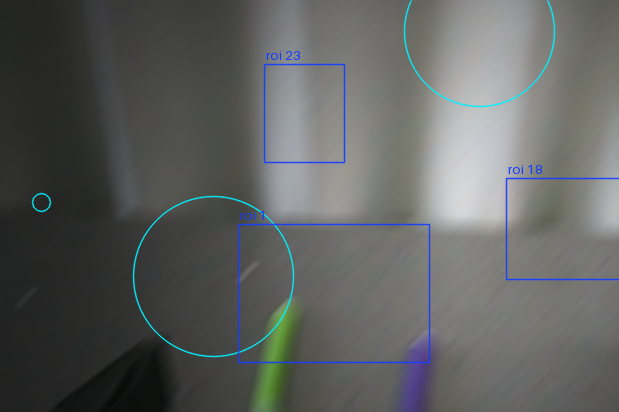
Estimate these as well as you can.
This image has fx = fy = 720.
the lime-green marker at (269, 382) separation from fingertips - 38.5 centimetres.
